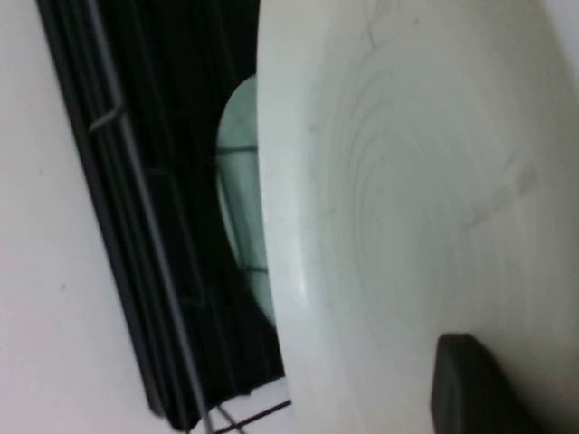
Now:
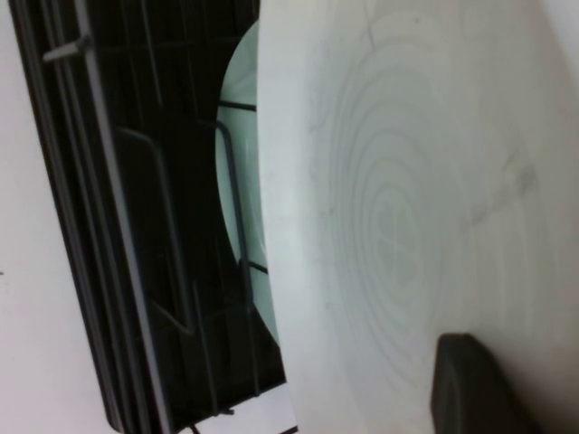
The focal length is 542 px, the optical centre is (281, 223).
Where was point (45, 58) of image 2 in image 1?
[90, 129]
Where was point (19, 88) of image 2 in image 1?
[70, 153]
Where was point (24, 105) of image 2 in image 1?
[74, 165]
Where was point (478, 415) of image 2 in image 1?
on the gripper
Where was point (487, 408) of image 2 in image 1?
on the gripper
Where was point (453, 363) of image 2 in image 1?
on the gripper
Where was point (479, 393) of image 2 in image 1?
on the gripper
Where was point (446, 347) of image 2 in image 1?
on the gripper
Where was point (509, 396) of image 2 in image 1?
on the gripper
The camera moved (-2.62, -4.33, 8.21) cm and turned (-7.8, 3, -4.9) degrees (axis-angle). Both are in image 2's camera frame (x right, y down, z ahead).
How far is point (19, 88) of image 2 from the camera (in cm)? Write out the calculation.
Match in image 1: (70, 153)
Lens distortion: small
Corrected for the turn = (70, 153) rotated by (7.8, -3, 4.9) degrees = (40, 54)
Disparity in y = 54 − 88 = -34 px
Pixels from centre = 54 − 223 = -169 px
Depth = (focal length × move down − pixels from centre × move ahead) / disparity = (542 × (-4.33) − (-169) × 8.21) / (-34) = (-2346.86 − (-1387.49)) / (-34) = -959.37 / (-34) = 28.2 cm
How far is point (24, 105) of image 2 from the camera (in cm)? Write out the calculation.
Match in image 1: (74, 165)
Lens distortion: small
Corrected for the turn = (74, 165) rotated by (7.8, -3, 4.9) degrees = (44, 67)
Disparity in y = 67 − 105 = -38 px
Pixels from centre = 67 − 223 = -156 px
Depth = (focal length × move down − pixels from centre × move ahead) / disparity = (542 × (-4.33) − (-156) × 8.21) / (-38) = (-2346.86 − (-1280.76)) / (-38) = -1066.1 / (-38) = 28.1 cm
